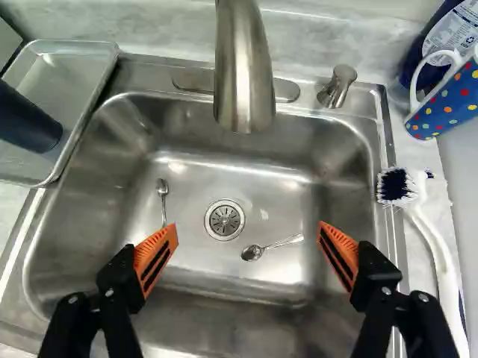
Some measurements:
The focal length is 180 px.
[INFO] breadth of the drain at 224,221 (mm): 114
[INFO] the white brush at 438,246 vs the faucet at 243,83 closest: faucet
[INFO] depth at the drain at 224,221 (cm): 50.9
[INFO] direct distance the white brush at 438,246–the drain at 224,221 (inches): 16.9
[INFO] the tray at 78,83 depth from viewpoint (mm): 365
